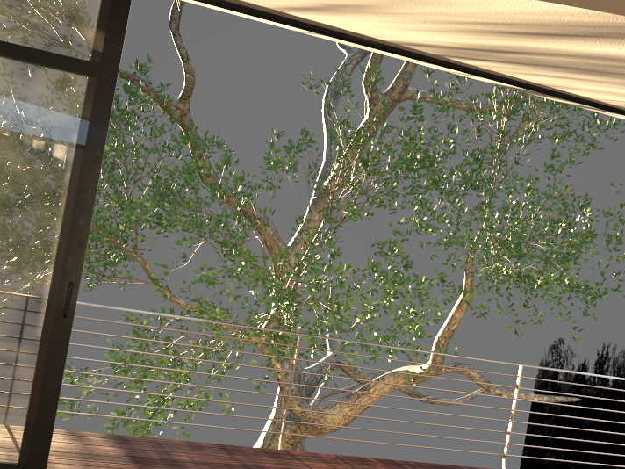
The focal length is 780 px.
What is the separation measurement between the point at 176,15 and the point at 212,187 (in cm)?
393

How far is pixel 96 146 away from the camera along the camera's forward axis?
12.7ft

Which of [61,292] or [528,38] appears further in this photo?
[61,292]

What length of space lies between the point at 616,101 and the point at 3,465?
3.58 m

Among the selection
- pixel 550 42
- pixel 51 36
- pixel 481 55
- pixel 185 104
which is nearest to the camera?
pixel 550 42

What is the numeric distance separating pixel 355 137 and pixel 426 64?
328cm

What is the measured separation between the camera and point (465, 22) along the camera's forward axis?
2.74 metres

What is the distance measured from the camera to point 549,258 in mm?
8381

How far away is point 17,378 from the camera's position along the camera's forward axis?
3847 millimetres

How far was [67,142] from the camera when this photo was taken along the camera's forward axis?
3.86m

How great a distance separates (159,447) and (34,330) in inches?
51.2

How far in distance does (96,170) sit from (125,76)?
27.4ft

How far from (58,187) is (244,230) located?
434 centimetres

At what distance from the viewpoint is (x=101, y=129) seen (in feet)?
12.7

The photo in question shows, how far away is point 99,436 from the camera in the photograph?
4.82 m

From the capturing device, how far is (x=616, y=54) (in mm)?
2595

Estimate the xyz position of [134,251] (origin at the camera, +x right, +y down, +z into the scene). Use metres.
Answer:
(-2.33, 0.23, 10.66)

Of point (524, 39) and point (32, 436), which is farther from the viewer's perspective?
point (32, 436)

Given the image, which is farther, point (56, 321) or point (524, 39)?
point (56, 321)

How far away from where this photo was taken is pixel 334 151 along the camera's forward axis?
14204 mm

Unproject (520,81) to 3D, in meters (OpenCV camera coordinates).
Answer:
(1.16, -0.86, 4.24)

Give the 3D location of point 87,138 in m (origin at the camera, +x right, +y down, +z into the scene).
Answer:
(-1.06, -0.45, 3.86)

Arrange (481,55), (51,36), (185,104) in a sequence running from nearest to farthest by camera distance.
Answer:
(481,55), (51,36), (185,104)
